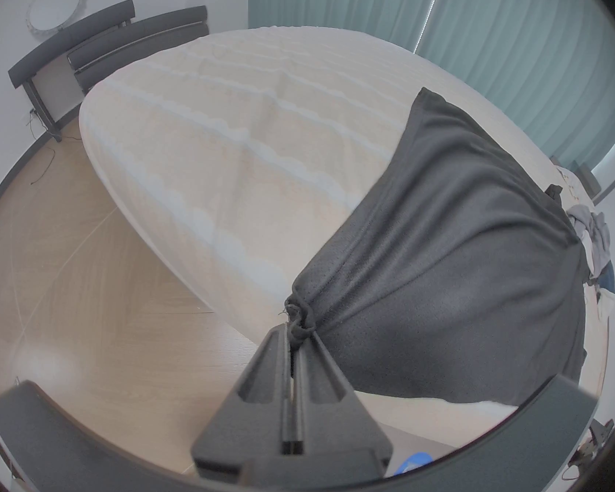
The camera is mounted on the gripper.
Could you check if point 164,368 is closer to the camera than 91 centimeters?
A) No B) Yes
B
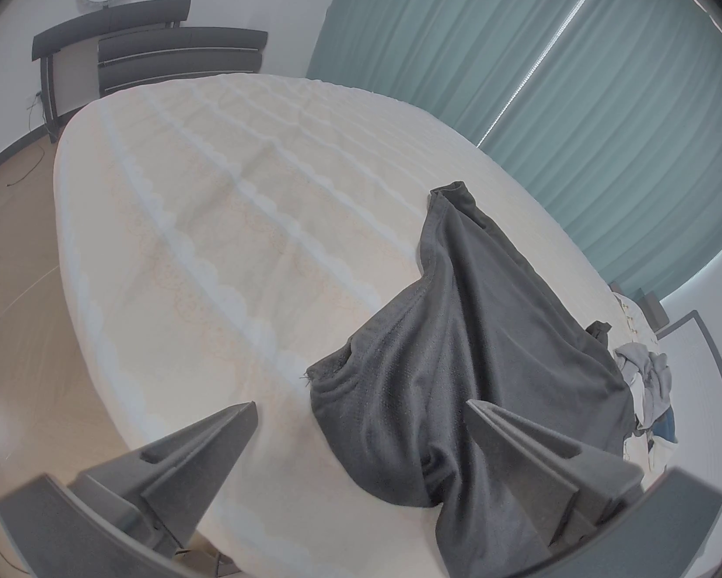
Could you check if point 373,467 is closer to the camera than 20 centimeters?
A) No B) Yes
B
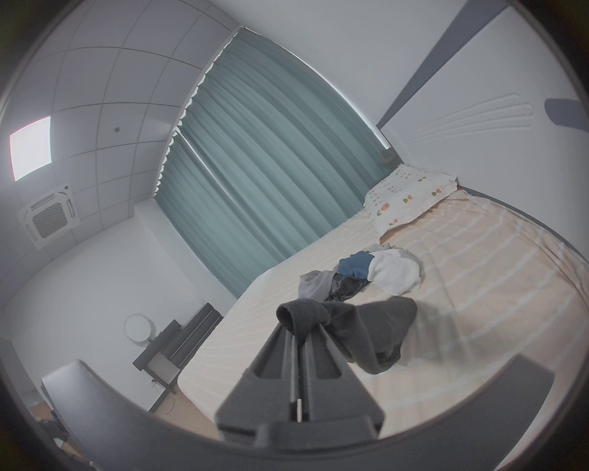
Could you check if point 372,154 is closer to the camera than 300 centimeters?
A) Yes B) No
A
